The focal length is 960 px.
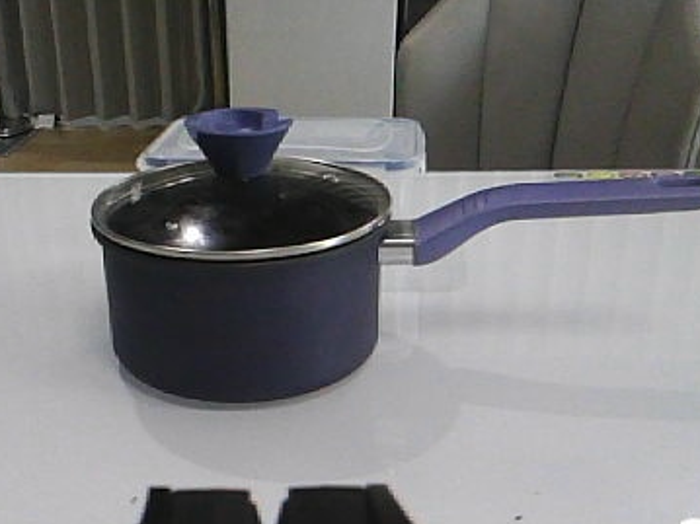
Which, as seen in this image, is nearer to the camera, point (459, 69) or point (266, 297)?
point (266, 297)

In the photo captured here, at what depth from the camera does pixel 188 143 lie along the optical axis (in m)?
0.720

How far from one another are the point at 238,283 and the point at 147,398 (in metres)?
0.093

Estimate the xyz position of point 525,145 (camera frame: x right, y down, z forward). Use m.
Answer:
(0.286, -0.192, 1.636)

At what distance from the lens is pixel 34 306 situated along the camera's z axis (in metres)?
0.631

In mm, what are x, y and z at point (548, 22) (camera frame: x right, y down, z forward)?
(311, -378, 1587)

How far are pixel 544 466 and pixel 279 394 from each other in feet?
0.462

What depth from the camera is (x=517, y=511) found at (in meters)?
0.436

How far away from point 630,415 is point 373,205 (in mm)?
176

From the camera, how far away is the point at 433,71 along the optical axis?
1.579 metres

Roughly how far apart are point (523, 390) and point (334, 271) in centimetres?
12.6

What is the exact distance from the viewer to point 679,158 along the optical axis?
1412 millimetres

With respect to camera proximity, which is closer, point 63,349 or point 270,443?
point 270,443

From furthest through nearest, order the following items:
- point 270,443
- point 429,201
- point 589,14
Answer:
point 589,14
point 429,201
point 270,443

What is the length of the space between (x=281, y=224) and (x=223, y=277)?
1.92 inches

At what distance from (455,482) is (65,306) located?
307 millimetres

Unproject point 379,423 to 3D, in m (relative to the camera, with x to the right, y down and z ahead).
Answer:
(0.015, 0.084, 0.502)

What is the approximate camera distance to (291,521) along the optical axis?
108mm

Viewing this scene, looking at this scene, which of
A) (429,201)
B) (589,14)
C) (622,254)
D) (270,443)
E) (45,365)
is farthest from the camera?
(589,14)

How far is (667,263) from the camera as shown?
0.715m

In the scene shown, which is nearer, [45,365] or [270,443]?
[270,443]

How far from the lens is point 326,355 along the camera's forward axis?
0.523 metres

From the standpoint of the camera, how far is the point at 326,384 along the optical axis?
53.1 cm
